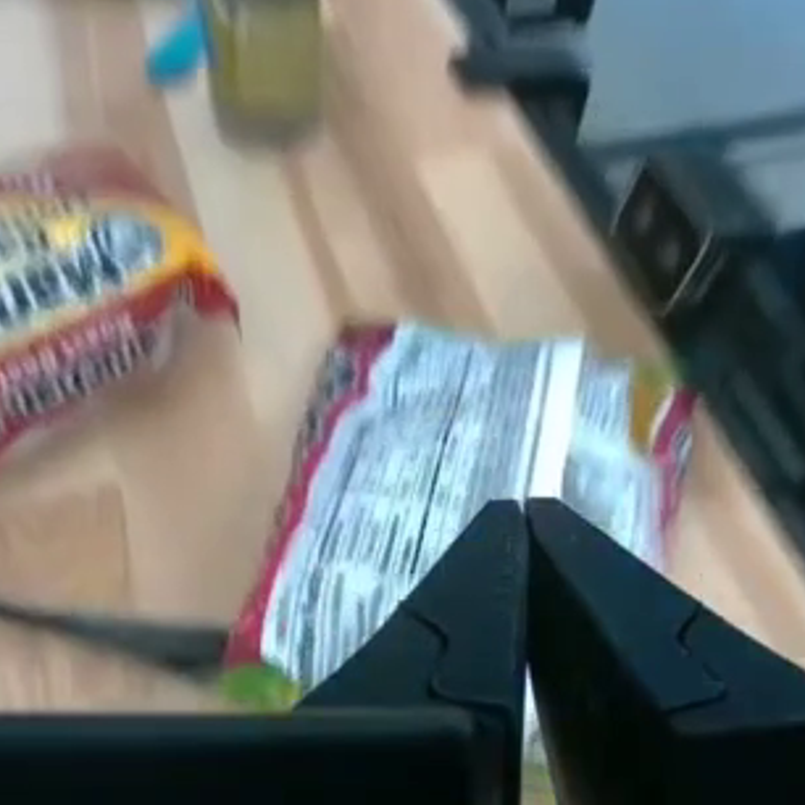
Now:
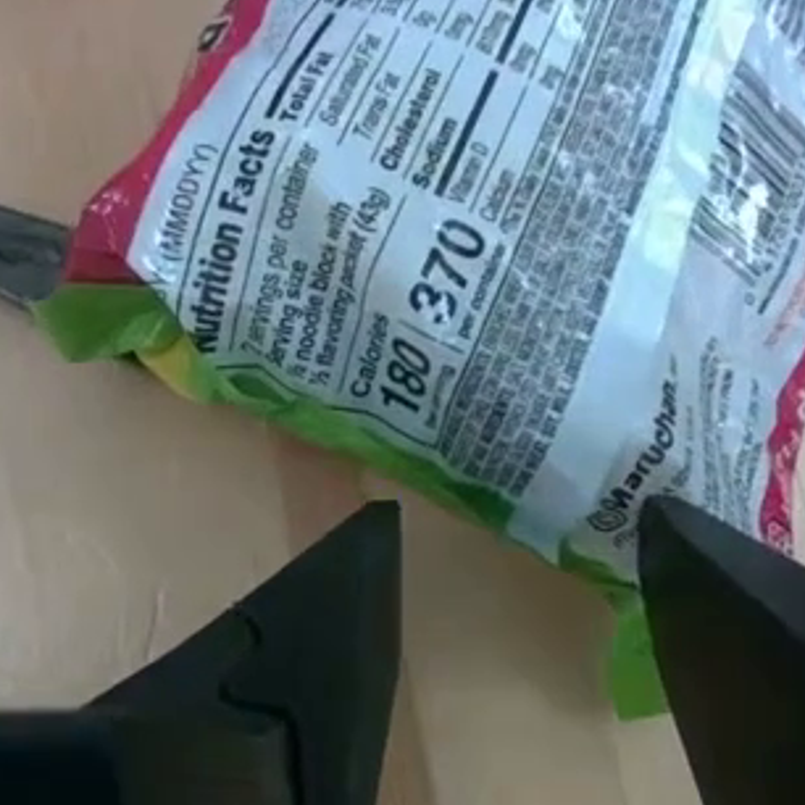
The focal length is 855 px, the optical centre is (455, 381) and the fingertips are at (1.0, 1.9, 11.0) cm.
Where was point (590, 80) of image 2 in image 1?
[479, 498]
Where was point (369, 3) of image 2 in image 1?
[358, 488]
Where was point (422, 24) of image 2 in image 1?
[386, 494]
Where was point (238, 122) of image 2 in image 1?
[305, 567]
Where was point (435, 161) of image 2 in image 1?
[405, 563]
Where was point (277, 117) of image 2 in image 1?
[323, 560]
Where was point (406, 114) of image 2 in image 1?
[386, 543]
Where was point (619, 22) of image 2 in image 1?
[490, 459]
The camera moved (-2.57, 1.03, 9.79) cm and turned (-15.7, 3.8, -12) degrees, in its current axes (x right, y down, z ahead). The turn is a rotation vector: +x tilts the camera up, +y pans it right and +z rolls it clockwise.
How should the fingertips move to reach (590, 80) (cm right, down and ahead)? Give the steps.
Match in image 1: (479, 498)
Lens distortion: small
Corrected for the turn = (479, 498) rotated by (15.7, -3.8, 12) degrees = (422, 260)
Shift in y = 260 - 80 = 180 px
Pixels from centre = 260 - 381 = -121 px
Depth = (focal length * move down - pixels from centre * move ahead) / shift = (855 * 1.03 - (-121) * 9.79) / 180 = (880.65 - (-1184.59)) / 180 = 2065.24 / 180 = 11.5 cm
Right of the camera = (x - centre x) * depth / focal length = (590 - 455) * 11.5 / 855 = 1.8 cm
Down from the camera = (y - centre y) * depth / focal length = (80 - 381) * 11.5 / 855 = -4.0 cm
Offset = (right, down, depth) - fingertips = (1.8, -4.0, 11.5) - (1.0, 1.9, 11.0) = (0.8, -5.9, 0.5) cm
Is that point where the fingertips would close? no
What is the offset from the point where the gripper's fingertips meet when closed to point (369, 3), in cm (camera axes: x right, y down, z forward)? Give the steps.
Match in image 1: (358, 488)
Lens distortion: small
Corrected for the turn = (358, 488) rotated by (15.7, -3.8, 12) degrees = (304, 225)
Shift in y = 225 - 3 = 222 px
Pixels from centre = 225 - 381 = -156 px
Depth = (focal length * move down - pixels from centre * move ahead) / shift = (855 * 1.03 - (-156) * 9.79) / 222 = (880.65 - (-1527.24)) / 222 = 2407.89 / 222 = 10.8 cm
Right of the camera = (x - centre x) * depth / focal length = (369 - 455) * 10.8 / 855 = -1.1 cm
Down from the camera = (y - centre y) * depth / focal length = (3 - 381) * 10.8 / 855 = -4.8 cm
Offset = (right, down, depth) - fingertips = (-1.1, -4.8, 10.8) - (1.0, 1.9, 11.0) = (-2.1, -6.7, -0.2) cm
Is that point where the fingertips would close? no
